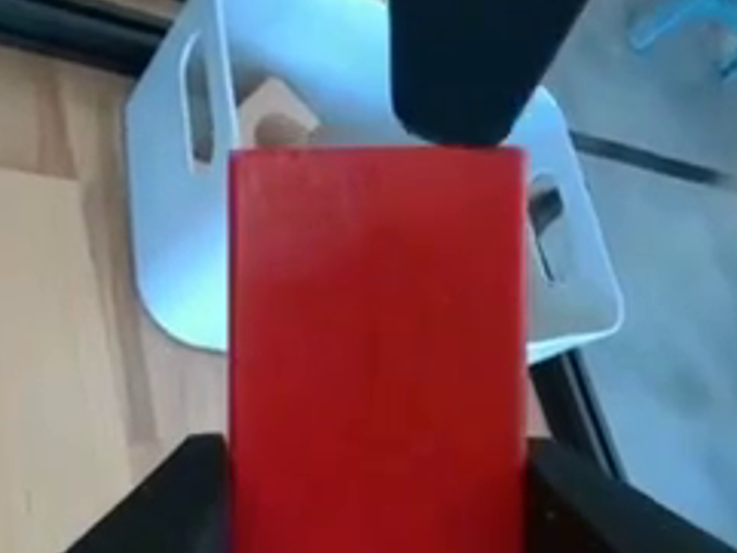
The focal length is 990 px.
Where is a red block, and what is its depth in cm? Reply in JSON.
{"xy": [374, 233], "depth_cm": 10.1}
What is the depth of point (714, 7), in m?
3.143
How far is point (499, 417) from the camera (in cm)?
10.0
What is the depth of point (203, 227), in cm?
33.5
